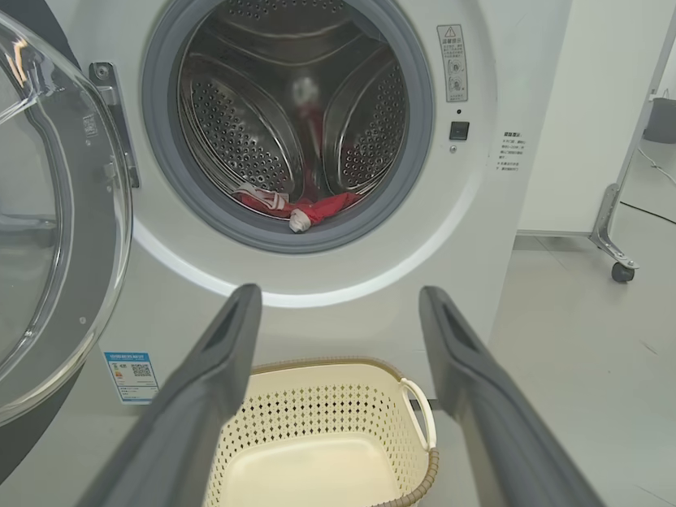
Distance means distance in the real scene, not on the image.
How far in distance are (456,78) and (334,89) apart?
0.368 metres

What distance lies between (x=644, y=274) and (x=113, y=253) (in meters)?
1.376

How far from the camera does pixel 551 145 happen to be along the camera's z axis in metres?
1.070

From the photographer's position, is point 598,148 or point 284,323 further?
point 598,148

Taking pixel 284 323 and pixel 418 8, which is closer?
pixel 418 8

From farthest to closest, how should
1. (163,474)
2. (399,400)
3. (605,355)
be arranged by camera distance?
(605,355) > (399,400) > (163,474)

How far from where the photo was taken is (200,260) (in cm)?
54.0

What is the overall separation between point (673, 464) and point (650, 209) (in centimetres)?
143.3

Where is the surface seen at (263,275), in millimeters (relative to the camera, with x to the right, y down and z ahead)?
(-103, 33, 553)

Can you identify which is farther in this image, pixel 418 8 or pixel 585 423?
pixel 585 423

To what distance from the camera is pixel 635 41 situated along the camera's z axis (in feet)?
3.076

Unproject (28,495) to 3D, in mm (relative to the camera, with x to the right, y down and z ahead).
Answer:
(-427, 333, 529)

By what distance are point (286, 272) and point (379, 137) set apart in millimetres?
408

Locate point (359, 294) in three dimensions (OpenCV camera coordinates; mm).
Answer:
(29, 60, 552)

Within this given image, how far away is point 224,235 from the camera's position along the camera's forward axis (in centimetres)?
52.8

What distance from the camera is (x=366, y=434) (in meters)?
0.611

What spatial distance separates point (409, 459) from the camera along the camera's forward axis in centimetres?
50.7

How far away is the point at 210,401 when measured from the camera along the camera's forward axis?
7.4 cm

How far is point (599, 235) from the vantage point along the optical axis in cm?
120.0

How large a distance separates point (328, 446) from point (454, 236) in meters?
0.372

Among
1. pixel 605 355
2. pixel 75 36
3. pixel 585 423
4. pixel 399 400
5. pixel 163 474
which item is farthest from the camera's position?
pixel 605 355

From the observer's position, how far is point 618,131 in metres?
1.051

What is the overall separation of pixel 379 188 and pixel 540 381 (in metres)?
0.527
